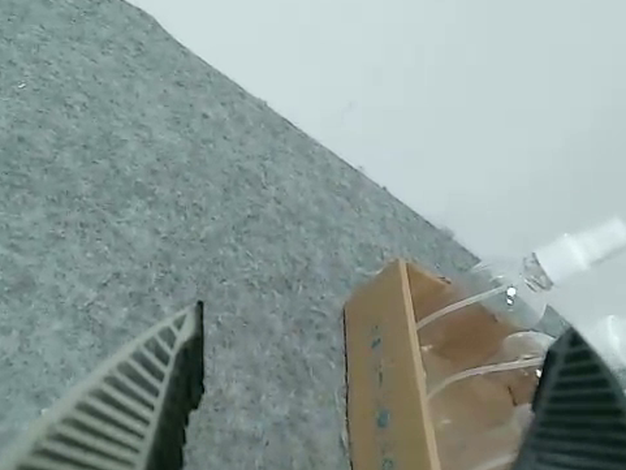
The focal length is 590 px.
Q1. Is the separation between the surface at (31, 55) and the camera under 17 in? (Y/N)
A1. Y

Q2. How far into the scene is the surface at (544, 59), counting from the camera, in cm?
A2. Somewhere near 42.9 cm.

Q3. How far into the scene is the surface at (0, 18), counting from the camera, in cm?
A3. Roughly 30.7 cm from the viewpoint.

